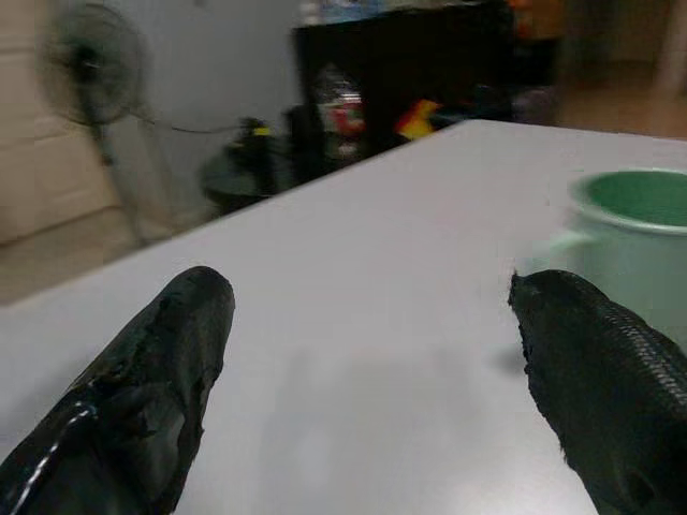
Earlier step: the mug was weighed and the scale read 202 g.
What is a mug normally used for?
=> It is normally used for holding drinks such as coffee or tea.
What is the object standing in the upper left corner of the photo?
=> It is a standing fan.
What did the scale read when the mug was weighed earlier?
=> 202 g
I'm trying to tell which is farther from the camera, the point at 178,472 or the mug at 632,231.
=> the mug at 632,231
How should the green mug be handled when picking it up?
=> Grip gently and keep it upright.
